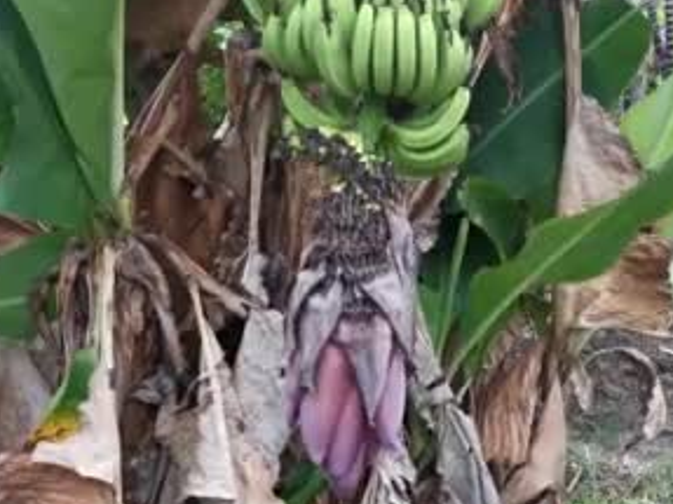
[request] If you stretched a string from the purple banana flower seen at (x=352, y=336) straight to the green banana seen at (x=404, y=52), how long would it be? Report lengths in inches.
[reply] I'd say 15.3 inches.
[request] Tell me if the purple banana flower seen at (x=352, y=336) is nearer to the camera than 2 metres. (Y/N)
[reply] N
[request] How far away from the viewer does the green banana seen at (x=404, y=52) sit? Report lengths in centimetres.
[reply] 249.6 centimetres or so.
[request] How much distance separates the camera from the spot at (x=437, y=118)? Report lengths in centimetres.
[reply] About 261.7 centimetres.
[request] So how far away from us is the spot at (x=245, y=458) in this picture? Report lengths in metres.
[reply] Somewhere near 2.633 metres.
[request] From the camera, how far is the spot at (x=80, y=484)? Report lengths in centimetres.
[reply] The camera is 252.2 centimetres from the spot at (x=80, y=484).
